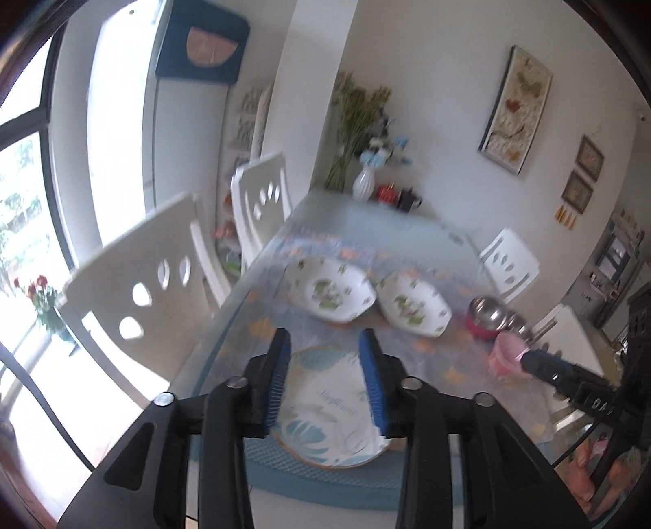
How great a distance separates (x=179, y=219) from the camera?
419 millimetres

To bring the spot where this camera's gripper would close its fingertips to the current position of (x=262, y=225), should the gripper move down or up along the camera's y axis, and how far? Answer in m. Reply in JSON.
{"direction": "up", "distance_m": 0.180}

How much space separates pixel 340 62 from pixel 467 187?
0.824 metres

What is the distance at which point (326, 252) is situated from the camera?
0.686m

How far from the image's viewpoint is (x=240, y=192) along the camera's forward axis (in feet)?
2.000

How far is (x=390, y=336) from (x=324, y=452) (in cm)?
28.5

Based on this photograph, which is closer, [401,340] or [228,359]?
[228,359]

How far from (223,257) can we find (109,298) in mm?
1146

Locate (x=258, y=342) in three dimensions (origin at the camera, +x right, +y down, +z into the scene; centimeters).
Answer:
(-11.2, 12.3, 41.0)

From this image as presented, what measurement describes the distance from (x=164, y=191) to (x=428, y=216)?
4.108 ft

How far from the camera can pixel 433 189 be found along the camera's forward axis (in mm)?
1088

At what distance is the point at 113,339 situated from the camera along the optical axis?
28.6cm

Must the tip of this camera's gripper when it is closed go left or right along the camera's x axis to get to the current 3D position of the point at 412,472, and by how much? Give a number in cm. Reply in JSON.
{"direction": "right", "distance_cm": 2.2}

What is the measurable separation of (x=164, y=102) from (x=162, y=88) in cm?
6.1

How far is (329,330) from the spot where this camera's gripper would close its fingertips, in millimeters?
348

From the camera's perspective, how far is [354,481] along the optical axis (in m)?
0.256

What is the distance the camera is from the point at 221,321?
0.427 m

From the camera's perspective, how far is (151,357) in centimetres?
37.2

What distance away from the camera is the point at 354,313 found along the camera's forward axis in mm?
513

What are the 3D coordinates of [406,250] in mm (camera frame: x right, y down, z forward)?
(282, -72, 813)

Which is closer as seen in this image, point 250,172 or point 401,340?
point 401,340

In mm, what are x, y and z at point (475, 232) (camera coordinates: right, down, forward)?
(824, -210, 1161)

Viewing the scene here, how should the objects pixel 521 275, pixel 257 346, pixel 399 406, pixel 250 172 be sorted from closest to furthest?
1. pixel 399 406
2. pixel 257 346
3. pixel 250 172
4. pixel 521 275

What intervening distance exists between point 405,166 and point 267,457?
1175mm

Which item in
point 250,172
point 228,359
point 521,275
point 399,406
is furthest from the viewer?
point 521,275

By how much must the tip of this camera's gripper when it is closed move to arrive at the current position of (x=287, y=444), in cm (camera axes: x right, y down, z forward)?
(-4.6, 19.5, 14.2)

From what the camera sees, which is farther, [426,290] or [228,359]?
[426,290]
